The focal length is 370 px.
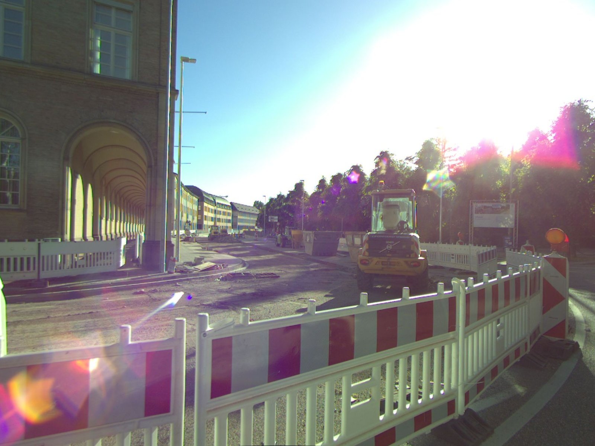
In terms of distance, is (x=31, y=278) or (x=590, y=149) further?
(x=590, y=149)

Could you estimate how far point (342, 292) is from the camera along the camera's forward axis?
31.0ft

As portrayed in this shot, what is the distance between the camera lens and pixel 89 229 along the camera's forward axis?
681 inches

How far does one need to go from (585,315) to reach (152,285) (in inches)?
370

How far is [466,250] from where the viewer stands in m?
14.4

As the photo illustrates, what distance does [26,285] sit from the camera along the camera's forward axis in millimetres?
8420

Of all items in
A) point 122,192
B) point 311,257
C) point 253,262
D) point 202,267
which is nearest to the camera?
point 202,267

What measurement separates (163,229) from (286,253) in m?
13.1

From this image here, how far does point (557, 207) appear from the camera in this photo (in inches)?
954

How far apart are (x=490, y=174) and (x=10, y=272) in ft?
102

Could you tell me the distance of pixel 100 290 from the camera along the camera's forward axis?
9188mm

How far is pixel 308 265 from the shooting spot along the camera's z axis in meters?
16.7

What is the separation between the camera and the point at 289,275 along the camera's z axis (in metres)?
13.0

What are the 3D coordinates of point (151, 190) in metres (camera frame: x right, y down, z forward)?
(-4.98, -1.05, 12.30)

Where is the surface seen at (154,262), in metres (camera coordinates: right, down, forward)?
(-4.85, 1.28, 12.23)

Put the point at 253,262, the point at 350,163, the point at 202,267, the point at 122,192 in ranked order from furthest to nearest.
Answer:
the point at 350,163, the point at 122,192, the point at 253,262, the point at 202,267

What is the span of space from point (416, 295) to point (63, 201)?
10691 mm

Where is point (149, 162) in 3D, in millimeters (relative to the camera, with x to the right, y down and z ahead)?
(-5037, -1959, 12271)

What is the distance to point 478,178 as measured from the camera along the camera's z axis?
29549mm

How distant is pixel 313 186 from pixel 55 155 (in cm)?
5456

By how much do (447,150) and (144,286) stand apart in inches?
2640

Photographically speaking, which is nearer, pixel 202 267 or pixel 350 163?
pixel 202 267
